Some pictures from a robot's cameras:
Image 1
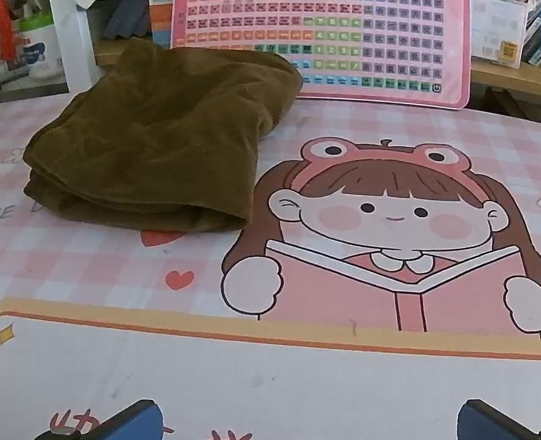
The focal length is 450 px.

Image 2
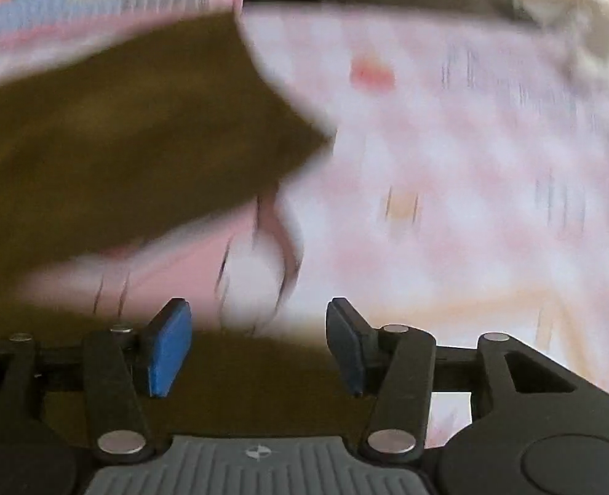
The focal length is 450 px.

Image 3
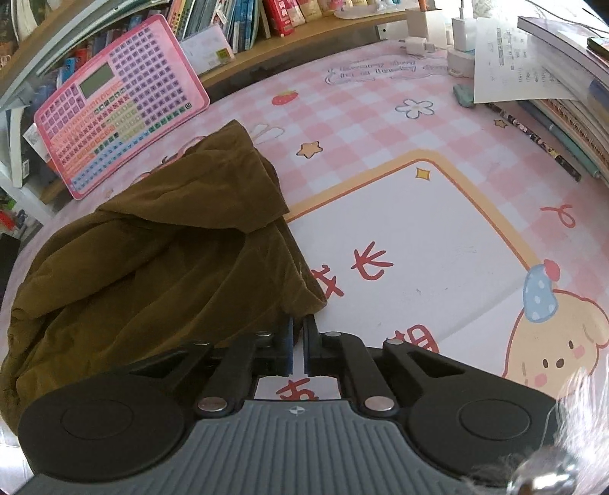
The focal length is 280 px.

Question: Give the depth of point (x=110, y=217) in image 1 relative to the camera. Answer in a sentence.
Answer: Judging by eye, point (x=110, y=217) in image 1 is 12.0 in from the camera.

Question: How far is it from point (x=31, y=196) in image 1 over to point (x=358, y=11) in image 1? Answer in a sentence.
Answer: Point (x=31, y=196) in image 1 and point (x=358, y=11) in image 1 are 13.9 in apart.

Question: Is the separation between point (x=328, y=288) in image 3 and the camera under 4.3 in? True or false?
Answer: false

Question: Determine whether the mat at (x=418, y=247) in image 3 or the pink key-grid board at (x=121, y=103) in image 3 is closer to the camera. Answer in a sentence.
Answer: Of the mat at (x=418, y=247) in image 3 and the pink key-grid board at (x=121, y=103) in image 3, the camera is closer to the mat.

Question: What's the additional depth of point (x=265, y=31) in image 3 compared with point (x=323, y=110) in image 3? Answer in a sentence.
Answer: The camera's distance to point (x=265, y=31) in image 3 is greater than its distance to point (x=323, y=110) in image 3 by 4.8 in.

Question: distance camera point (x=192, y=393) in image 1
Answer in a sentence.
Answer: The range from the camera to point (x=192, y=393) in image 1 is 7.9 in.

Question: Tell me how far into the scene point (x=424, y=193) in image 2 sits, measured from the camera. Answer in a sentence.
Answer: The depth of point (x=424, y=193) in image 2 is 10.8 in.

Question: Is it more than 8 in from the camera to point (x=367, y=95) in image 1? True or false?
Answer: true

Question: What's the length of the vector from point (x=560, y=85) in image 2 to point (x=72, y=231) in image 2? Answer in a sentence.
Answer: Point (x=560, y=85) in image 2 and point (x=72, y=231) in image 2 are 16.3 in apart.

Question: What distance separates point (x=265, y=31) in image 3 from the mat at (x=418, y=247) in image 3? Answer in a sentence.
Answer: A straight line from point (x=265, y=31) in image 3 to the mat at (x=418, y=247) in image 3 would be 19.9 in long.

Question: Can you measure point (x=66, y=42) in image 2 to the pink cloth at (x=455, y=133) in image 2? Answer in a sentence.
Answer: The Euclidean distance from point (x=66, y=42) in image 2 to the pink cloth at (x=455, y=133) in image 2 measures 13.5 in.

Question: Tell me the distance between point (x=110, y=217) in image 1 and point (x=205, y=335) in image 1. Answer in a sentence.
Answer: The Euclidean distance from point (x=110, y=217) in image 1 to point (x=205, y=335) in image 1 measures 5.0 in.

